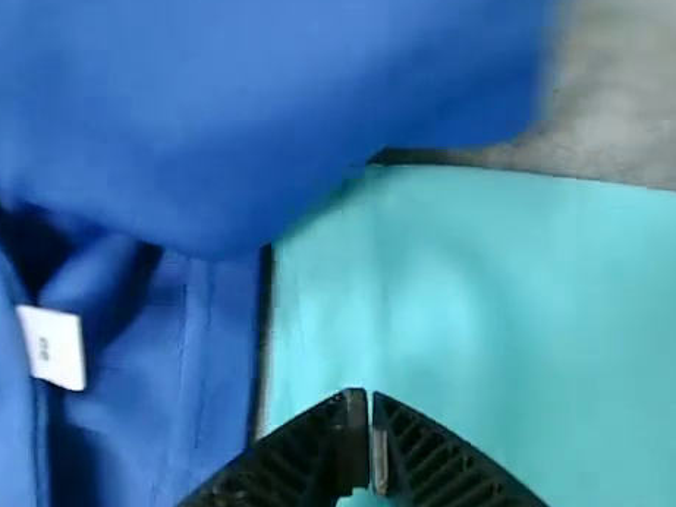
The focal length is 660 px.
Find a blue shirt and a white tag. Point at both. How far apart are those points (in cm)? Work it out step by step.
Blue shirt: pixel (238, 88), depth ≈ 9.5 cm
White tag: pixel (50, 346), depth ≈ 12.2 cm
Difference in the image plane ≈ 5.6 cm
Depth difference = 12.2 - 9.5 = 2.7 cm
Total distance = √(difference in the image plane² + depth difference²) = √(5.6² + 2.7²) = 6.2 cm
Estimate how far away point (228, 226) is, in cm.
11.0
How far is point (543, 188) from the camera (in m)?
0.145
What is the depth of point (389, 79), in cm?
9.3
